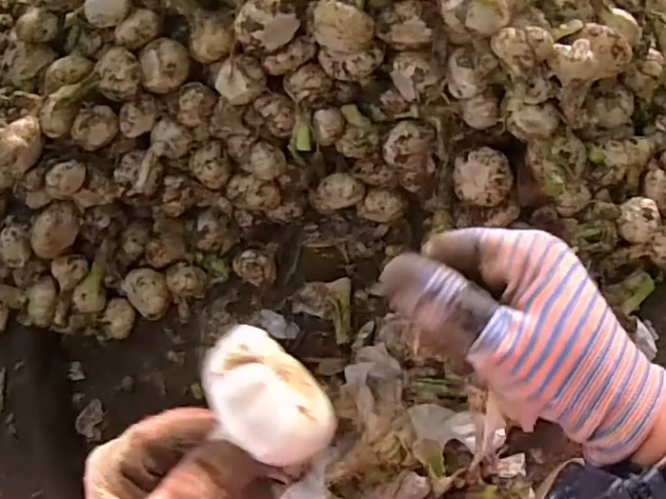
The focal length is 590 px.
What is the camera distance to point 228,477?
0.205 metres

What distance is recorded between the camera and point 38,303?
0.601 metres

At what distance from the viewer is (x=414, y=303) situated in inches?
8.87

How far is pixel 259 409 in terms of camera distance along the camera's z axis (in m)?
0.202
